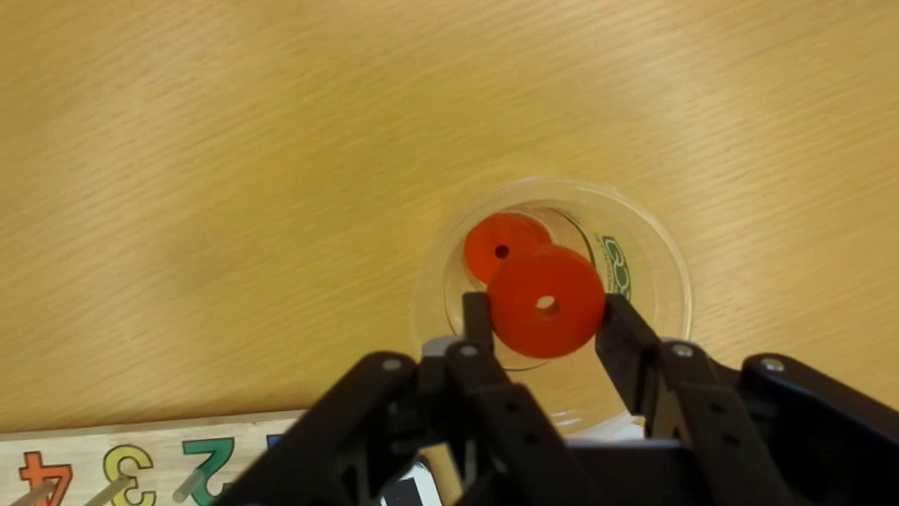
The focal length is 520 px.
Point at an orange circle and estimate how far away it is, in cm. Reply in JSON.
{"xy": [544, 325], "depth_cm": 16.6}
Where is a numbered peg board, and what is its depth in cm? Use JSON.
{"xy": [154, 452], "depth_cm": 27.6}
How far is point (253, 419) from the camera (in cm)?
27.6
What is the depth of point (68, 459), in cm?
27.7
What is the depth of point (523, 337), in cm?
16.7
